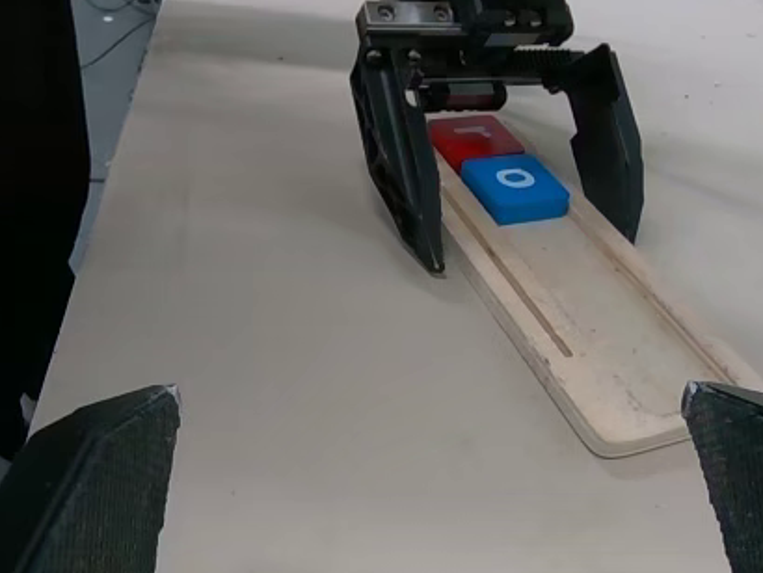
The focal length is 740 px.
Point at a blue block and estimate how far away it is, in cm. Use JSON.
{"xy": [514, 188], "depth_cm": 26.0}
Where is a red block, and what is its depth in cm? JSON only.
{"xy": [460, 138], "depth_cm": 28.3}
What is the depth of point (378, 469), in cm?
17.5
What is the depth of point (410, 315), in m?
0.218
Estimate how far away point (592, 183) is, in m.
0.275
